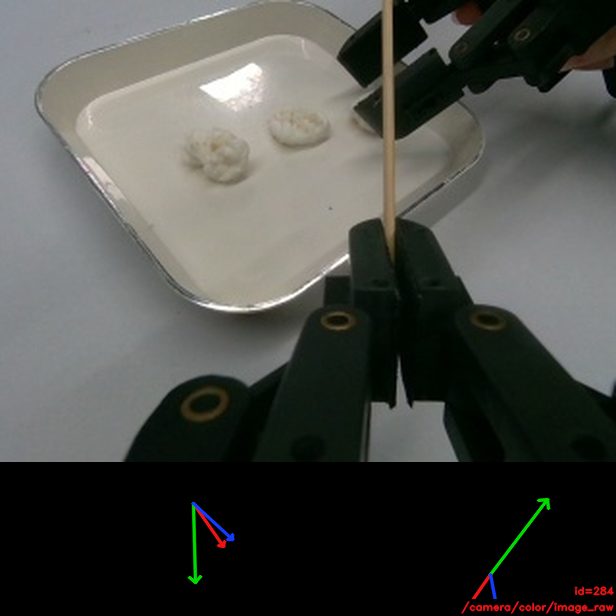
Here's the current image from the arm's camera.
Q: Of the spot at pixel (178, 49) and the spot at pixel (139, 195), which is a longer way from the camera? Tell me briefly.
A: It's the spot at pixel (178, 49).
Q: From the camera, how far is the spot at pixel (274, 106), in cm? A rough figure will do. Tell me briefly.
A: About 21 cm.
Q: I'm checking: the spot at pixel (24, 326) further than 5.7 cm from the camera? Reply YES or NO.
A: YES.
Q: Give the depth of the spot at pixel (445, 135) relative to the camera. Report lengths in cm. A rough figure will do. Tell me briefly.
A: Maybe 20 cm.
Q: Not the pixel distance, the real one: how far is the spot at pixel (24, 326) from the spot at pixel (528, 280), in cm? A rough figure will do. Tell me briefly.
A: approx 18 cm
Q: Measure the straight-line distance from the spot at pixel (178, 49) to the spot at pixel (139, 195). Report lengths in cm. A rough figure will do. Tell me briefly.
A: 9 cm
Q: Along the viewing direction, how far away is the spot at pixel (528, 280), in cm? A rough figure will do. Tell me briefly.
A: 16 cm.
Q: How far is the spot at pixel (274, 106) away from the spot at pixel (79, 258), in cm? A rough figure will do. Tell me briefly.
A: Close to 11 cm.
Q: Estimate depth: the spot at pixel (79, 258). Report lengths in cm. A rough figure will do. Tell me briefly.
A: Close to 16 cm.
